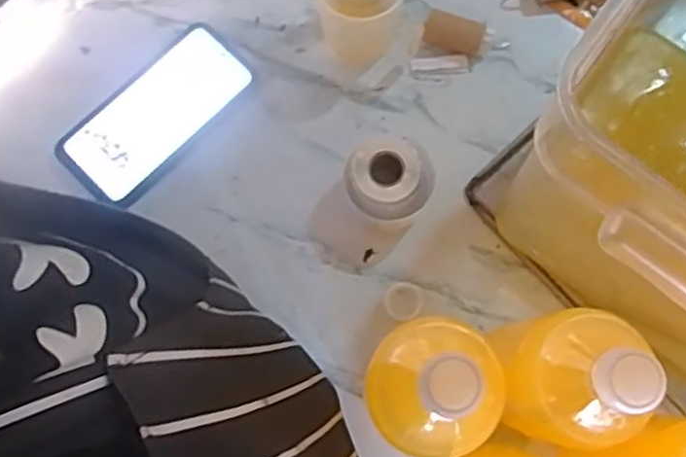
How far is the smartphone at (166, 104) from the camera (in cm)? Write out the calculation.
Edge pixels: (81, 184), (226, 46)
Physical span parallel to the image plane ≈ 17.0 cm
Apparent span = √((226 − 81)² + (184 − 46)²) = 200 px
Focal length ≈ 730 px
Depth = focal length × physical span / apparent span = 730 × 17.0 / 200 = 62.0 cm
